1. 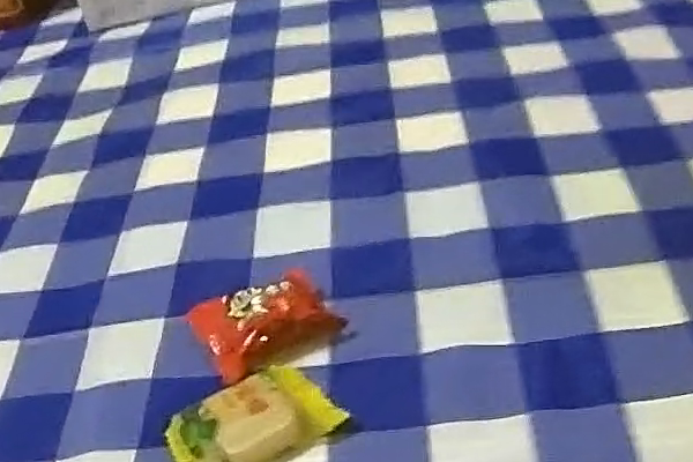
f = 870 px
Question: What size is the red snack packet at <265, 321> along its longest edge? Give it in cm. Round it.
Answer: 4

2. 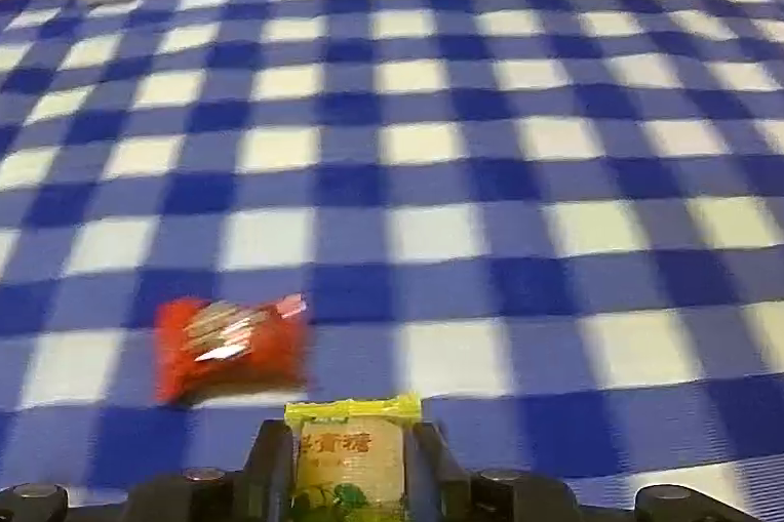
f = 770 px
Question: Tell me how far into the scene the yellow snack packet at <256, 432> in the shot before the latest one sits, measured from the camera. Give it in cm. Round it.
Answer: 23

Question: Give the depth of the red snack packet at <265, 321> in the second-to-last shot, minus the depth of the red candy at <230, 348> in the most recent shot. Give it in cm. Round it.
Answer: 5

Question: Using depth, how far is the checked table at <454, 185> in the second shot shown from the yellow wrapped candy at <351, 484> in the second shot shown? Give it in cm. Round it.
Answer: 16

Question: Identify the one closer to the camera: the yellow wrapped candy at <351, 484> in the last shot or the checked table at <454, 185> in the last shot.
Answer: yellow wrapped candy

